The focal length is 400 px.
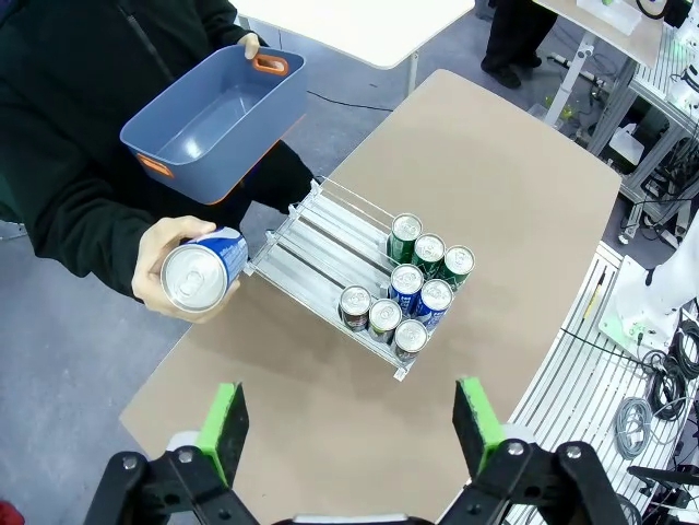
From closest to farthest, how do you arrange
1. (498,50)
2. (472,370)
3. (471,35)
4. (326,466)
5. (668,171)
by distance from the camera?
1. (326,466)
2. (472,370)
3. (668,171)
4. (498,50)
5. (471,35)

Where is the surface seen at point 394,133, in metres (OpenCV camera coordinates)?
(0.104, -0.314, 0.907)

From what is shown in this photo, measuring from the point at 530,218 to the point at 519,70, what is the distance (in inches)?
79.37

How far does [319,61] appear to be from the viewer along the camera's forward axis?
2297 mm

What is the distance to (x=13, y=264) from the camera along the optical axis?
1.782 metres

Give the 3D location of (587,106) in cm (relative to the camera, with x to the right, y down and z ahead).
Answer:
(157.4, -105.6, 214.7)

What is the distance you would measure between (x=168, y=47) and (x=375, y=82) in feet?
6.175

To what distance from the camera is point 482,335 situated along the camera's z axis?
2.357 ft

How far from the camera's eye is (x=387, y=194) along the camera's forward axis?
840mm

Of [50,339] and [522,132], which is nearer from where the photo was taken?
[522,132]

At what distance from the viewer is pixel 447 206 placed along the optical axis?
0.826m

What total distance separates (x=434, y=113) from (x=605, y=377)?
791mm

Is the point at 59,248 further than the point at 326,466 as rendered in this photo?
No

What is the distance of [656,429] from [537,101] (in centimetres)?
206.3

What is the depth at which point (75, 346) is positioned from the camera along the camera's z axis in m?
1.598

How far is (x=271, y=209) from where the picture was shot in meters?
1.910

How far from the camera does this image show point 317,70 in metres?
2.262

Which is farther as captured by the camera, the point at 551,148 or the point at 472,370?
the point at 551,148

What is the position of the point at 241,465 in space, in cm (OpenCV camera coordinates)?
(-20.1, 36.7, 63.6)

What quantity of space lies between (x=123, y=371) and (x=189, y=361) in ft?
3.838

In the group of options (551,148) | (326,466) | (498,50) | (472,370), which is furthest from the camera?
(498,50)

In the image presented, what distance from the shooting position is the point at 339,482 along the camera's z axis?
0.623 meters

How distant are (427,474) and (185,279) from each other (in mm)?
538
